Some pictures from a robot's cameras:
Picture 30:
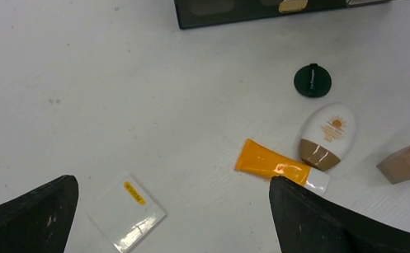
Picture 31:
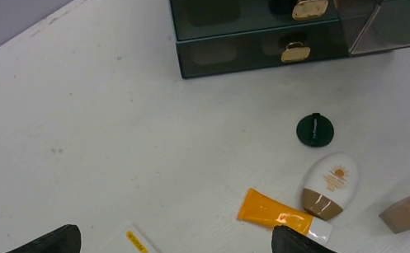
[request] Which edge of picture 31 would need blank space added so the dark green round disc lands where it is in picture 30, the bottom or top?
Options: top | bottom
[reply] bottom
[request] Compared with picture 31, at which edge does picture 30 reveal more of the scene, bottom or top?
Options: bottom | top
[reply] bottom
